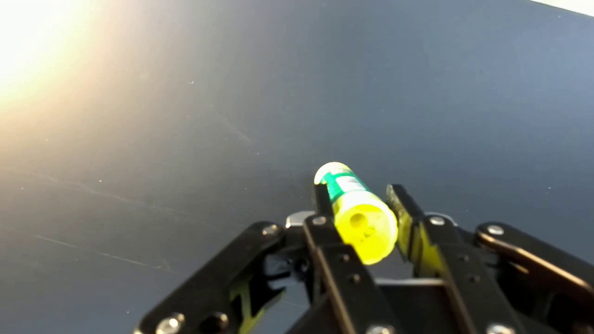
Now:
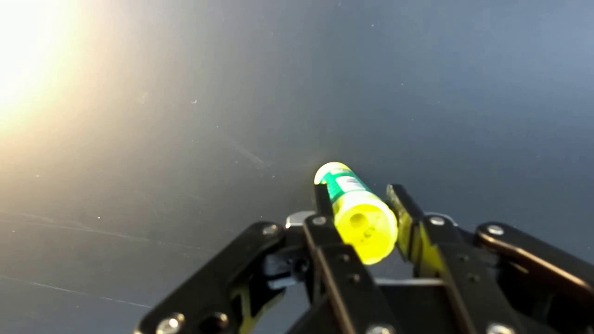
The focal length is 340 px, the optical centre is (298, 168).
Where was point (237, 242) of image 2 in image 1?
on the gripper
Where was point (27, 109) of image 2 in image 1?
[40, 77]
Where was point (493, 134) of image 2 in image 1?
[455, 130]
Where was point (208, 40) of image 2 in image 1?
[208, 27]
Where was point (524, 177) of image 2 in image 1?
[479, 170]
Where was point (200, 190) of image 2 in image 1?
[193, 162]
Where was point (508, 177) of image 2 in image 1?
[466, 169]
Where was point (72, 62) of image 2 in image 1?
[84, 38]
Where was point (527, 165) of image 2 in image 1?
[482, 160]
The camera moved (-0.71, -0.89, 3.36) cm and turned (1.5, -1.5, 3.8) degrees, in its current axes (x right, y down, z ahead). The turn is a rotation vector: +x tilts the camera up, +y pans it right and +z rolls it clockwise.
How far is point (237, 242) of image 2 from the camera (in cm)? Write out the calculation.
Same point in image 1: it moves with the camera, so can't triangulate
Estimated depth ≈ 11.2 cm
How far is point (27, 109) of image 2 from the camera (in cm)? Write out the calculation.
Same point in image 1: (40, 77)
Lens distortion: small
Corrected for the turn = (40, 77) rotated by (-1.5, 1.5, -3.8) degrees = (50, 105)
Disparity in x = 50 − 27 = 23 px
Pixels from centre = 50 − 298 = -248 px
Depth = (focal length × move right − pixels from centre × move ahead) / disparity = (340 × (-0.71) − (-248) × 3.36) / 23 = (-241.4 − (-833.28)) / 23 = 591.88 / 23 = 25.7 cm
